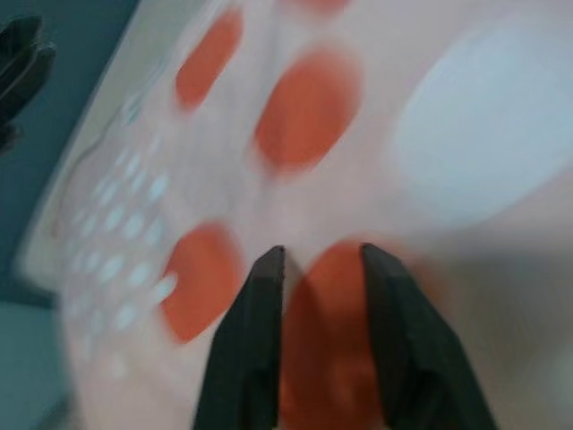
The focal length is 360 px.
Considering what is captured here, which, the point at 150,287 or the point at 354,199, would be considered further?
the point at 150,287

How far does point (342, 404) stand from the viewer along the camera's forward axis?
9.0 cm

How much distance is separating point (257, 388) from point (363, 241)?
52 mm

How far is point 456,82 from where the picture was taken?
99 millimetres

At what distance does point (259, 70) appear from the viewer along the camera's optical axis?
147 millimetres

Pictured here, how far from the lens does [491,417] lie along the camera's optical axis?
0.197 feet

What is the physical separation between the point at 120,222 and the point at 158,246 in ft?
0.153

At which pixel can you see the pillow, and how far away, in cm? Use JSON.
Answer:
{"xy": [357, 134], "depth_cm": 11.3}

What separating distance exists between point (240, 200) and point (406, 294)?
3.01 inches

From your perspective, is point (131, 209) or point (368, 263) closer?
point (368, 263)

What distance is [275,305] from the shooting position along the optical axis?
7.8 cm

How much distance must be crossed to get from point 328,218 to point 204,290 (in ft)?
0.187

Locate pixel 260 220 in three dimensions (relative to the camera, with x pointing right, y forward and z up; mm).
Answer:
(-9, 128, -3)

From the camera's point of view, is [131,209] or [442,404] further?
[131,209]

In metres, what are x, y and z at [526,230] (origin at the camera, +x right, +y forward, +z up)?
(0.056, 0.084, -0.005)

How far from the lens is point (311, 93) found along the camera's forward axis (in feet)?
0.424

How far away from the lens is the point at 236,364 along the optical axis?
0.218 feet

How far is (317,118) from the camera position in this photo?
0.407ft
